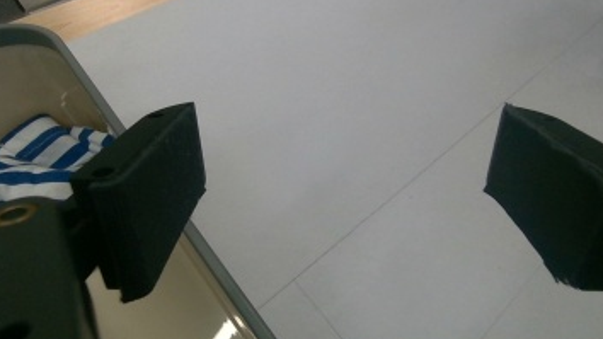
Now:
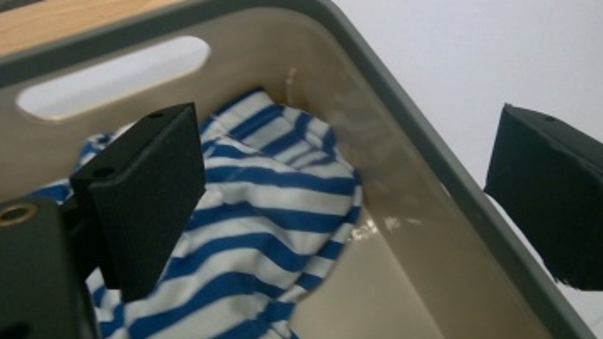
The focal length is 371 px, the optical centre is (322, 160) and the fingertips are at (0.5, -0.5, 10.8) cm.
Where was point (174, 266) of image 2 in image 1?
out of view
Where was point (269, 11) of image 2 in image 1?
[18, 48]
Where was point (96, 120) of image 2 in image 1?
out of view
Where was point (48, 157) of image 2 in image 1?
out of view
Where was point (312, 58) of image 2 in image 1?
[69, 82]
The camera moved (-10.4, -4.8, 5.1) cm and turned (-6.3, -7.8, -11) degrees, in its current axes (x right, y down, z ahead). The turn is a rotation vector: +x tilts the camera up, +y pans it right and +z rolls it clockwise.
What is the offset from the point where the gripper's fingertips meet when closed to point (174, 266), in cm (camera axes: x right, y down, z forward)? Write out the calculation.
In image 1: out of view, so can't triangulate
Depth by eye ≈ 14.0 cm
Right of the camera = (x - centre x) * depth / focal length = (174 - 322) * 14.0 / 371 = -5.6 cm
Down from the camera = (y - centre y) * depth / focal length = (266 - 160) * 14.0 / 371 = 4.0 cm
From the fingertips = (right, down, depth) - fingertips = (-5.6, 4.0, 14.0) - (0.5, -0.5, 10.8) = (-6.1, 4.5, 3.2) cm
If I closed now, would that point be between the fingertips? no
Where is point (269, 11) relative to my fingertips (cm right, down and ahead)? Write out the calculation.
In image 1: (18, 48)
Lens distortion: small
Corrected for the turn = (18, 48) rotated by (6.3, 7.8, 11) degrees = (111, -35)
Shift in x = 111 - 269 = -158 px
Pixels from centre = 111 - 322 = -211 px
Depth = (focal length * move right - pixels from centre * move ahead) / shift = (371 * (-10.4) - (-211) * 5.1) / (-158) = (-3858.4 - (-1076.1)) / (-158) = -2782.3 / (-158) = 17.6 cm
Right of the camera = (x - centre x) * depth / focal length = (269 - 322) * 17.6 / 371 = -2.5 cm
Down from the camera = (y - centre y) * depth / focal length = (11 - 160) * 17.6 / 371 = -7.1 cm
From the fingertips = (right, down, depth) - fingertips = (-2.5, -7.1, 17.6) - (0.5, -0.5, 10.8) = (-3.0, -6.6, 6.8) cm
If I closed now, would that point be between the fingertips? no
